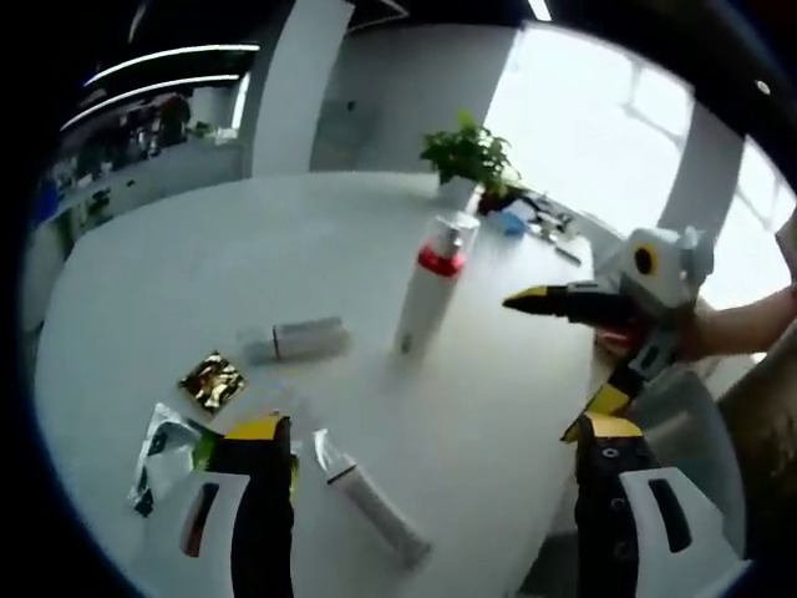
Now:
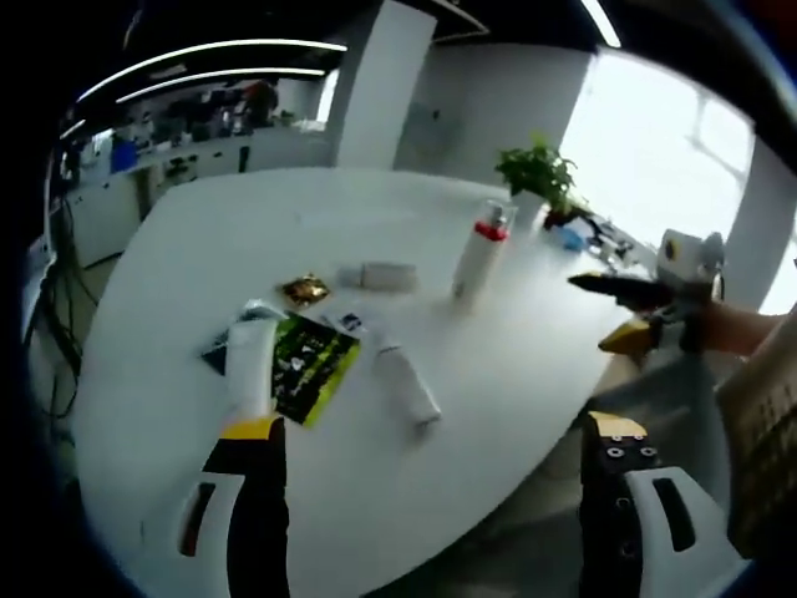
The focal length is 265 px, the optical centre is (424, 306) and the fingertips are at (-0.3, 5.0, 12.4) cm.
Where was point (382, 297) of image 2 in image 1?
[307, 368]
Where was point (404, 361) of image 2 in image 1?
[365, 489]
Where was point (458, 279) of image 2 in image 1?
[404, 330]
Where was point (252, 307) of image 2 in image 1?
[160, 423]
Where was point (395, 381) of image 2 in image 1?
[362, 513]
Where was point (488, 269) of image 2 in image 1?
[442, 314]
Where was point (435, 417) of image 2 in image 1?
[424, 550]
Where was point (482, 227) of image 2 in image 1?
[431, 259]
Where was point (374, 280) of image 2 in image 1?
[292, 349]
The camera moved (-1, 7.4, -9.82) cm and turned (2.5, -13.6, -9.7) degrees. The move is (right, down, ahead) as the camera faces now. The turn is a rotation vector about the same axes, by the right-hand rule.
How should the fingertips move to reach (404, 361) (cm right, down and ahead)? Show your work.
In image 1: (365, 489)
Lens distortion: too large to triangulate
Depth by eye ≈ 24.7 cm
Right of the camera ≈ -1.9 cm
Down from the camera ≈ 5.3 cm
Offset = (right, down, depth) - fingertips = (-1.9, 5.3, 24.7) - (-0.3, 5.0, 12.4) = (-1.6, 0.3, 12.3) cm
Is that point where the fingertips would close? no
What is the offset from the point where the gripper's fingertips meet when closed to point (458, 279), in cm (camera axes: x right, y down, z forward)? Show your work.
In image 1: (404, 330)
Lens distortion: small
Without the rotation = (404, 330) rotated by (-2.5, 13.6, 9.7) degrees = (462, 344)
Parallax in y = 344 - 279 = 65 px
Pixels from centre = 344 - 306 = 38 px
Depth = (focal length × move down - pixels from centre × move ahead) / parallax = (265 × 7.4 - 38 × (-9.82)) / 65 = (1961 - (-373.16)) / 65 = 2334.16 / 65 = 35.9 cm
Right of the camera = (x - centre x) × depth / focal length = (458 - 424) × 35.9 / 265 = 4.6 cm
Down from the camera = (y - centre y) × depth / focal length = (279 - 306) × 35.9 / 265 = -3.7 cm
Offset = (right, down, depth) - fingertips = (4.6, -3.7, 35.9) - (-0.3, 5.0, 12.4) = (4.9, -8.7, 23.5) cm
Is that point where the fingertips would close? no
